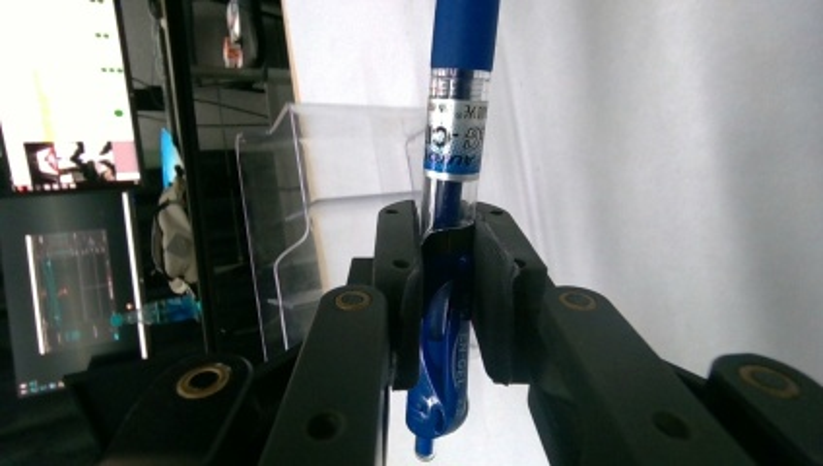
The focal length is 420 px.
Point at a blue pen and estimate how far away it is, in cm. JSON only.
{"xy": [459, 53], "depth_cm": 8.8}
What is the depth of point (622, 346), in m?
0.06
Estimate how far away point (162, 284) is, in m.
1.36
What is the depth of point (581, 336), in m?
0.07
